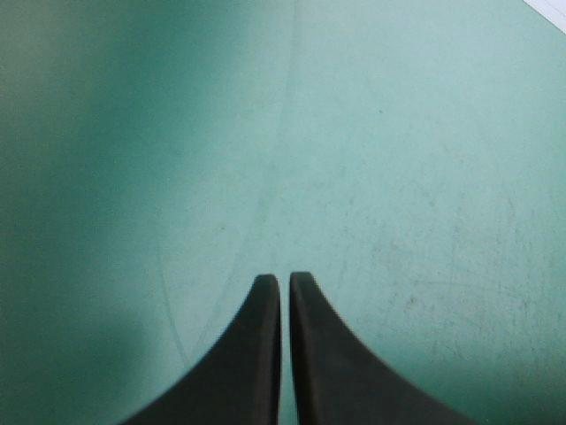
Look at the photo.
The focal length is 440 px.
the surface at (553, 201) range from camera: 0.419m
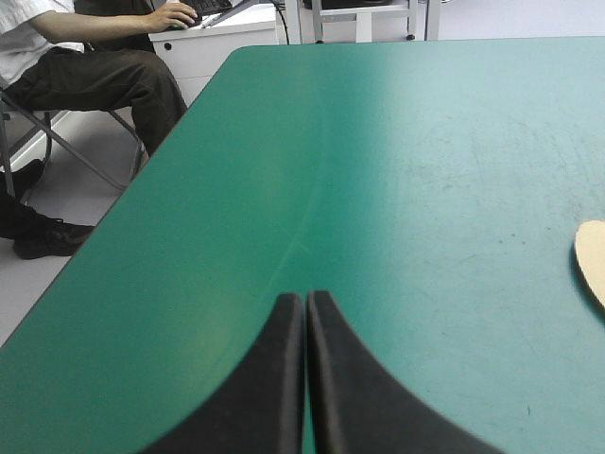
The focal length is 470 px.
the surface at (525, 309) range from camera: 0.319m
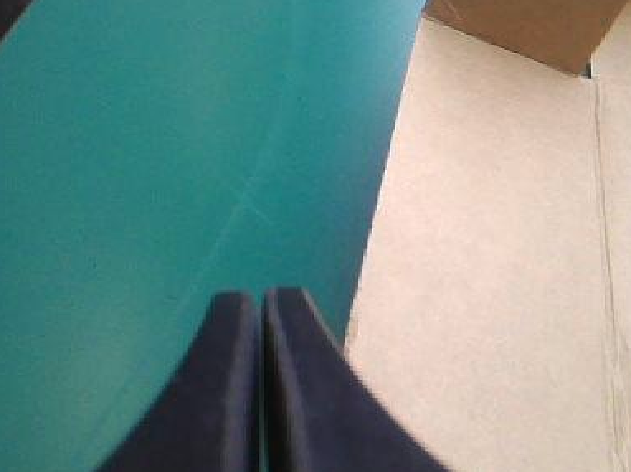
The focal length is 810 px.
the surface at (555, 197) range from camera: 0.385m
